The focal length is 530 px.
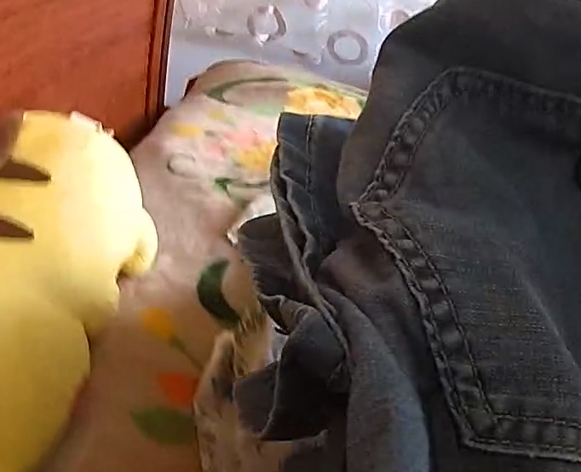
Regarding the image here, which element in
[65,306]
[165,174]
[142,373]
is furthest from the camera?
[165,174]

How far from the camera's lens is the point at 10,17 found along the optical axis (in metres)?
0.555

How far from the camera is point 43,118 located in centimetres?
50.1

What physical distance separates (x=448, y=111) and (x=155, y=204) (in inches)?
24.49

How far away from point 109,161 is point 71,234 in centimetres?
9.0

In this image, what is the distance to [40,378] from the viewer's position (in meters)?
0.397

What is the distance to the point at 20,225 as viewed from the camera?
439 millimetres

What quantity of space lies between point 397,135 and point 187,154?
76.2cm

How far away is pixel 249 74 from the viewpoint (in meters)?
1.276

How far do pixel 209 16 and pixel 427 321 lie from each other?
205.8cm

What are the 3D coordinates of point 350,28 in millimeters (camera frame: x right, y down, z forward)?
(202, -795, 1890)

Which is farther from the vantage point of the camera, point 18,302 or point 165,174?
point 165,174

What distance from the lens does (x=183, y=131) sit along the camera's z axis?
3.179ft

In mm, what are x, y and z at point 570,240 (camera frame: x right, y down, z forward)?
(88, 1, 150)

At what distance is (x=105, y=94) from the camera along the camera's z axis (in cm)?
90.7

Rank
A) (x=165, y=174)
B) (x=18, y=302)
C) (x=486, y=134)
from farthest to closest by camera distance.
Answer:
1. (x=165, y=174)
2. (x=18, y=302)
3. (x=486, y=134)

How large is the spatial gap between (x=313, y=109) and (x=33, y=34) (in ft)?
2.272

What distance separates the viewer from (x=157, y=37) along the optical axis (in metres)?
1.069

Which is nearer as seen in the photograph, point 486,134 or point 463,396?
point 463,396

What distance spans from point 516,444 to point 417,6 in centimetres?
196.6

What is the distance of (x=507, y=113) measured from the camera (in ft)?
0.557

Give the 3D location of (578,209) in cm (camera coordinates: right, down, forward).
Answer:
(9.6, -1.0, 15.7)

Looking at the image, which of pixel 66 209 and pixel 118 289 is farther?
pixel 118 289
